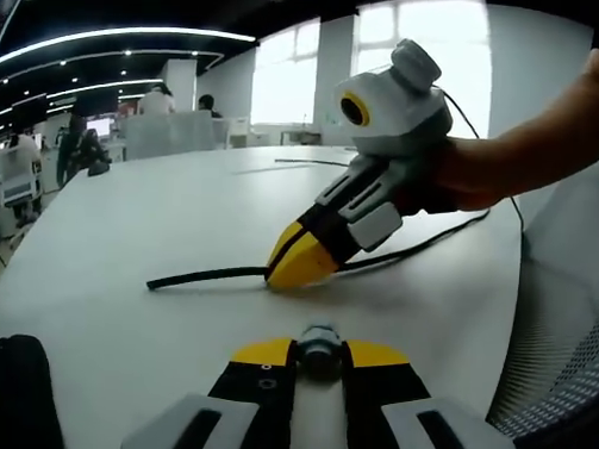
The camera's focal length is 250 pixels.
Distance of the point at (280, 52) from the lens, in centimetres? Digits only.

385.5

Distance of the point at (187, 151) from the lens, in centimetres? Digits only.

107.6

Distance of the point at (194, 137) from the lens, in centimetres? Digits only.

109.8

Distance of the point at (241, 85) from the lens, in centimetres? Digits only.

485.6

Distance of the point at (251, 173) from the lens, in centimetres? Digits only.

58.1

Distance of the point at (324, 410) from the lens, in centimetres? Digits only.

9.4

